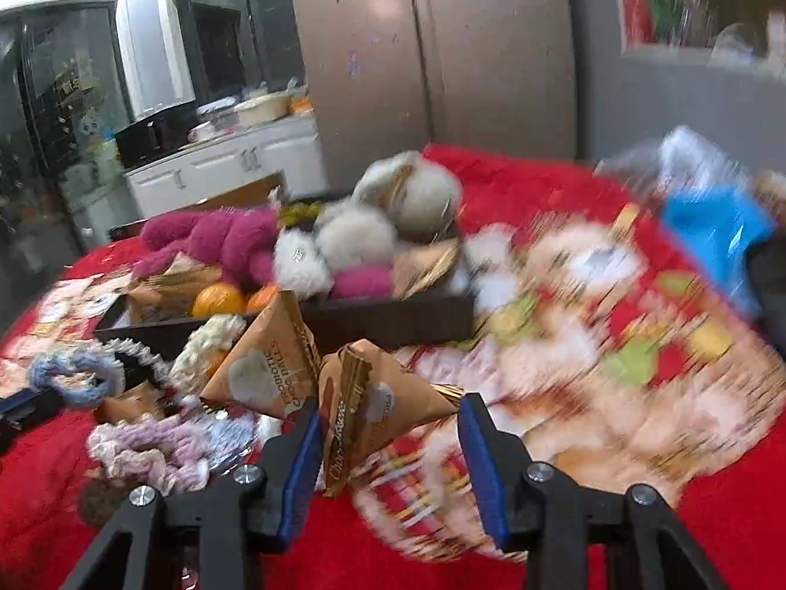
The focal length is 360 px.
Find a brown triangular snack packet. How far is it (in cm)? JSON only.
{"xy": [369, 400], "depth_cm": 10.7}
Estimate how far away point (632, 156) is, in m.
0.463
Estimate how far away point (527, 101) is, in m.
0.984
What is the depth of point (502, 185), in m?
0.409
